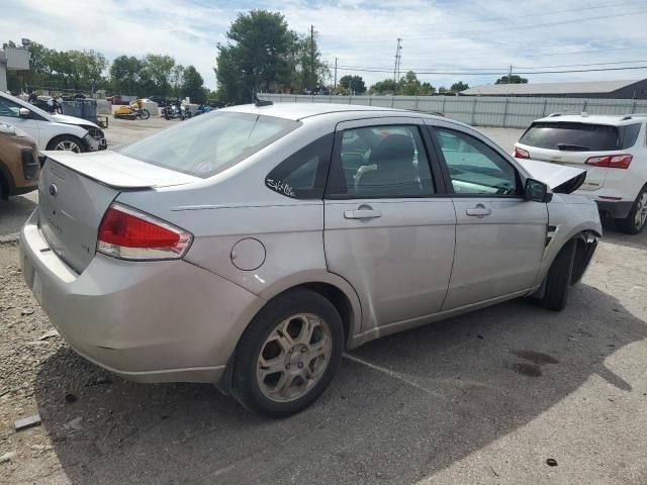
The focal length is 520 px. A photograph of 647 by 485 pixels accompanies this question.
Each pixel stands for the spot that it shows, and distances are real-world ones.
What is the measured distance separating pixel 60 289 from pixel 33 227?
36.8 inches

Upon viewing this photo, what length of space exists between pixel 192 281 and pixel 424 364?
75.7 inches

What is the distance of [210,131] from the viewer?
3260 mm

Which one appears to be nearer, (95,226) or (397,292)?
(95,226)

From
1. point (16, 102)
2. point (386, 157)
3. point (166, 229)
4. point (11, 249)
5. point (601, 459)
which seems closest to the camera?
point (166, 229)

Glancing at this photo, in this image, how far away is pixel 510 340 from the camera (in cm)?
406

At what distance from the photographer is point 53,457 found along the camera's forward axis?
96.1 inches

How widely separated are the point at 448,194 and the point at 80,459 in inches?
101

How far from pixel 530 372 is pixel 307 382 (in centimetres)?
165

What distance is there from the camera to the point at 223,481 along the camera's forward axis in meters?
2.37

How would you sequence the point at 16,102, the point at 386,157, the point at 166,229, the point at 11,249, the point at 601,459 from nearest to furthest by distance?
the point at 166,229
the point at 601,459
the point at 386,157
the point at 11,249
the point at 16,102

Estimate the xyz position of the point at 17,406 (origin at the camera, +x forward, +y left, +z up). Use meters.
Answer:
(2.78, 1.64, -0.88)

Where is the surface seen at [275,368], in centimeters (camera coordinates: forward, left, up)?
(273, 25, -66)

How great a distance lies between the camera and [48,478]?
90.8 inches

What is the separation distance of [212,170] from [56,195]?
950mm

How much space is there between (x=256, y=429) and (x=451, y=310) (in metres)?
1.62

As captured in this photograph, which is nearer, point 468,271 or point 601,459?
point 601,459

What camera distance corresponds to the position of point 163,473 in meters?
2.40

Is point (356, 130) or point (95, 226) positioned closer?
point (95, 226)

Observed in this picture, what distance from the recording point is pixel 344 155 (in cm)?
296

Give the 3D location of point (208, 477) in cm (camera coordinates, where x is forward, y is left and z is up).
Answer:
(239, 53, -109)

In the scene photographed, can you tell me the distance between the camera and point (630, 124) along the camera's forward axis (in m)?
7.53

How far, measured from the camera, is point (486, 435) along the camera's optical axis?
282 centimetres
